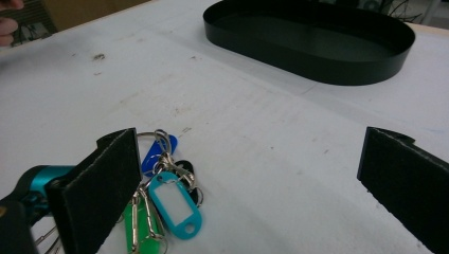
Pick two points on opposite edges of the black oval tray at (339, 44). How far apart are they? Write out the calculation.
Physical size ~ 25.7 cm
Opposite edges: (204, 23), (406, 56)
Size in the image = sqrt((406 - 204)**2 + (56 - 23)**2) = 205 px
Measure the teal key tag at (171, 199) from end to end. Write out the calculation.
Physical size ~ 4.8 cm
Opposite edges: (156, 175), (193, 235)
Size in the image = sqrt((193 - 156)**2 + (235 - 175)**2) = 70 px
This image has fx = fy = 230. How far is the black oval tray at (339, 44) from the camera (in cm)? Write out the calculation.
Distance from the camera = focal length * physical size / size in the image = 230 * 25.7 / 205 = 28.8 cm
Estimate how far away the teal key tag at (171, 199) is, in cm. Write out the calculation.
Distance from the camera = focal length * physical size / size in the image = 230 * 4.8 / 70 = 15.8 cm
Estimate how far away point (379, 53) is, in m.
0.288
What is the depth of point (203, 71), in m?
0.299
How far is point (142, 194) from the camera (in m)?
0.158
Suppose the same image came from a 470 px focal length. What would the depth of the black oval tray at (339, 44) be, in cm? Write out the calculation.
Distance from the camera = focal length * physical size / size in the image = 470 * 25.7 / 205 = 58.9 cm
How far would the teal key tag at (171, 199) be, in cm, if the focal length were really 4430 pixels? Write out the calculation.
Distance from the camera = focal length * physical size / size in the image = 4430 * 4.8 / 70 = 303.8 cm
